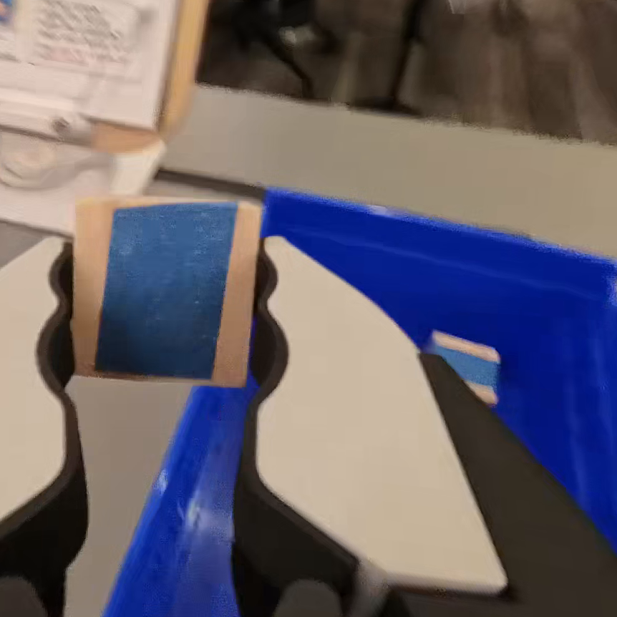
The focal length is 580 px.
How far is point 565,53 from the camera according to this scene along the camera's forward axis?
238.5cm

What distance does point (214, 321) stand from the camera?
0.12 meters

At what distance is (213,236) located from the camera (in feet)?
0.38

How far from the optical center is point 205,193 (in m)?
0.53

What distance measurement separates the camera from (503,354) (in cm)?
45.1

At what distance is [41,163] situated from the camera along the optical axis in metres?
0.50

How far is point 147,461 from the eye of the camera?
35.4cm

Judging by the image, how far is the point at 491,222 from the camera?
1.849ft

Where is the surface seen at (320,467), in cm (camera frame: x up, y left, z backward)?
(-2.0, 0.0, -7.7)

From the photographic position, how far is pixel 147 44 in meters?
0.35
